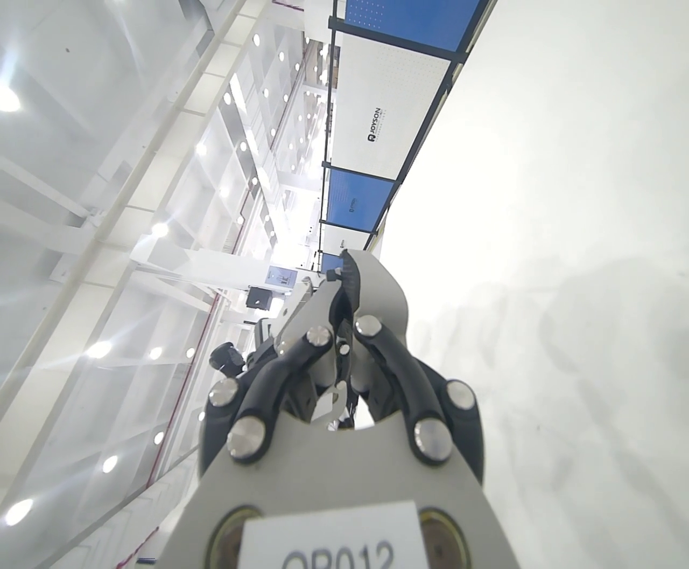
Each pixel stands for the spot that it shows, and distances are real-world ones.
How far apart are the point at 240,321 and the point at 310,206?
404.0cm

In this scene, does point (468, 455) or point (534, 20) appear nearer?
point (468, 455)

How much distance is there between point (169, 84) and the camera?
17.902ft

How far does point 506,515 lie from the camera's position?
13.8cm

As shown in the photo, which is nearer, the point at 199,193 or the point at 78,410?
the point at 78,410

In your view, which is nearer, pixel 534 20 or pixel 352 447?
pixel 352 447

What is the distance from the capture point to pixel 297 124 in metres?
7.808

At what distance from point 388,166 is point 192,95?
18.944 ft

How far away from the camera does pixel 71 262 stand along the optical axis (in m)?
4.215

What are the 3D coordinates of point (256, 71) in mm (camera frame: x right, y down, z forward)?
(-2589, -5632, 6758)

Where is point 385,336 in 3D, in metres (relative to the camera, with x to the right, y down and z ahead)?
(0.014, 0.024, 0.090)

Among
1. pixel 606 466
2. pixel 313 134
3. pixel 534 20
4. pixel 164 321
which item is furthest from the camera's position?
pixel 313 134

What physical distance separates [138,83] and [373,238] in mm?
5751

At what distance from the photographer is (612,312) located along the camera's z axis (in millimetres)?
111

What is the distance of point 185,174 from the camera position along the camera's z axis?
5.674m

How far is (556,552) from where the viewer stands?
10.9 centimetres

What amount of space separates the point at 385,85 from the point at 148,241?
17.010 feet

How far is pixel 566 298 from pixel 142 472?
8801 millimetres

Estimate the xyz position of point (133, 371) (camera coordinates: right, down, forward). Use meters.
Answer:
(-4.623, 2.128, 5.112)

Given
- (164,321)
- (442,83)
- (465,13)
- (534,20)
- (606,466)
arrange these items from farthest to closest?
(164,321), (442,83), (465,13), (534,20), (606,466)

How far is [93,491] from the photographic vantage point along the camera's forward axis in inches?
178.65

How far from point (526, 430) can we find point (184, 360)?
8.275 metres

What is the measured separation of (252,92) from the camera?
6697 mm
